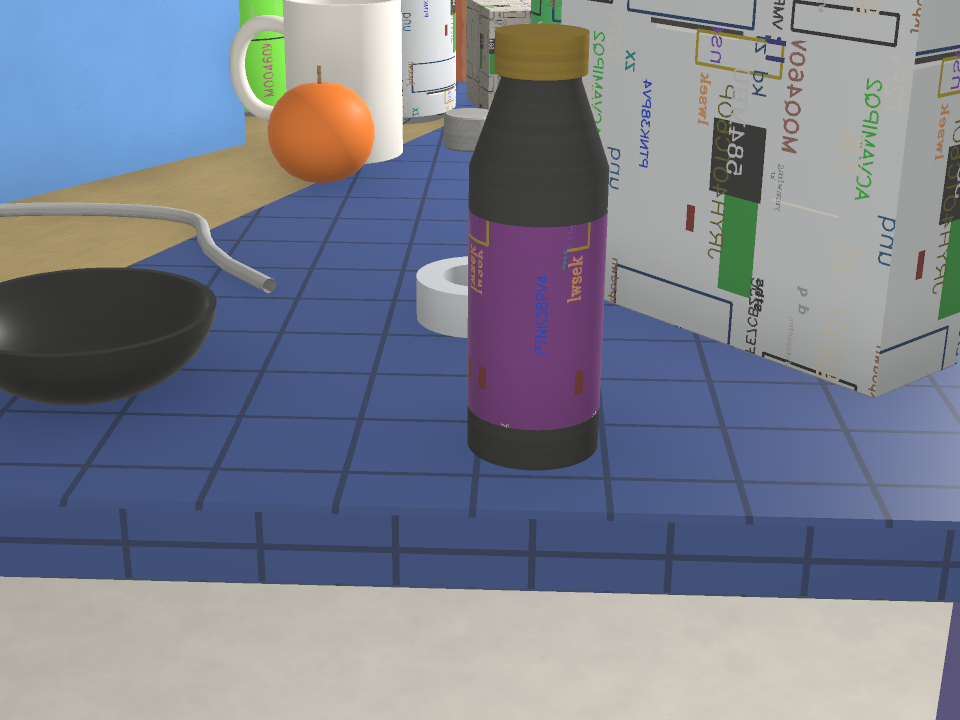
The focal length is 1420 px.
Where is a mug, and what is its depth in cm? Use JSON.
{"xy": [342, 55], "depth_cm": 84.9}
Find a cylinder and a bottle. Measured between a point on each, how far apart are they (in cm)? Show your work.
Cylinder: at (463, 128), depth: about 90.5 cm
Bottle: at (537, 256), depth: about 45.2 cm
Difference across the image: about 11.8 cm
Depth difference = 90.5 - 45.2 = 45.3 cm
Straight-line distance = sqrt(difference across the image^2 + depth difference^2) = sqrt(11.8^2 + 45.3^2) = 46.8 cm
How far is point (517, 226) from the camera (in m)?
0.449
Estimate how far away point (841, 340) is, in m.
0.545
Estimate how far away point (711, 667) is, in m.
1.756
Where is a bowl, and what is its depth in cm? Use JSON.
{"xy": [95, 325], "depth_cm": 57.7}
